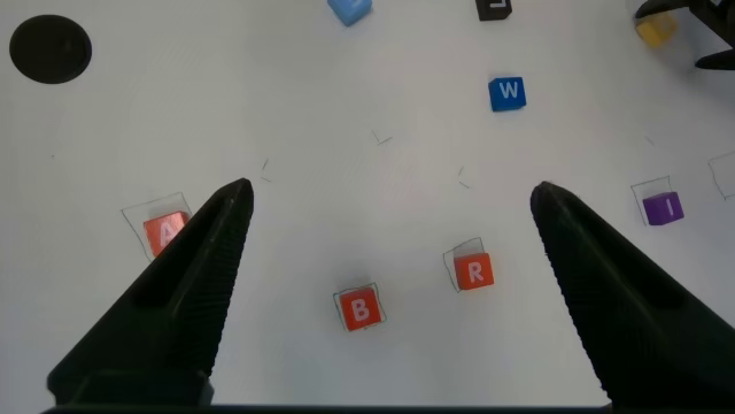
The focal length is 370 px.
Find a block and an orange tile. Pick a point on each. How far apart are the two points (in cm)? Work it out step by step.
Block: pixel (507, 87), depth: about 36.0 cm
Orange tile: pixel (473, 268), depth: about 33.9 cm
Offset across the image: about 17.7 cm
Depth offset = 36.0 - 33.9 = 2.1 cm
Straight-line distance = sqrt(offset across the image^2 + depth offset^2) = sqrt(17.7^2 + 2.1^2) = 17.8 cm
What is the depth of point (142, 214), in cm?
30.5
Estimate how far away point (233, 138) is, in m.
0.324
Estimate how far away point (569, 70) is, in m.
0.394
